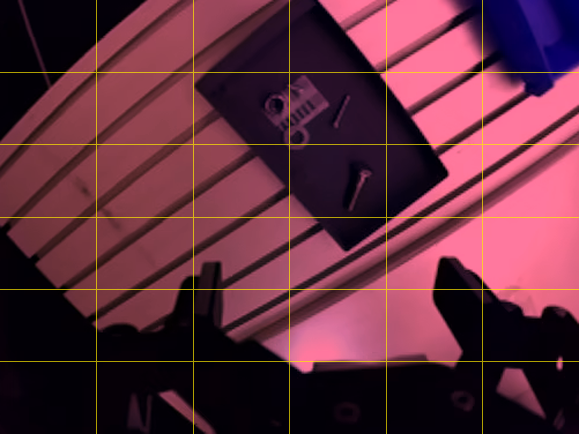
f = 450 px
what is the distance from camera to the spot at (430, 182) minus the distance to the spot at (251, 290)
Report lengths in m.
Roughly -0.068 m
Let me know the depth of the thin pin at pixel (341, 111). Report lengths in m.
Roughly 0.388 m
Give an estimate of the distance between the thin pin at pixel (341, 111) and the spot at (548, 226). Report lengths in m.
Roughly 0.273 m
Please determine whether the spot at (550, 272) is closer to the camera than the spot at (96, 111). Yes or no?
No
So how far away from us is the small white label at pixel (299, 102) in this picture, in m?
Roughly 0.386 m
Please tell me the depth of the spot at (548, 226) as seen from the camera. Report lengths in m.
Roughly 0.441 m
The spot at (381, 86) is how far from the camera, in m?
Roughly 0.378 m
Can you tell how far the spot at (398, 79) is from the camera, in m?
Roughly 0.386 m
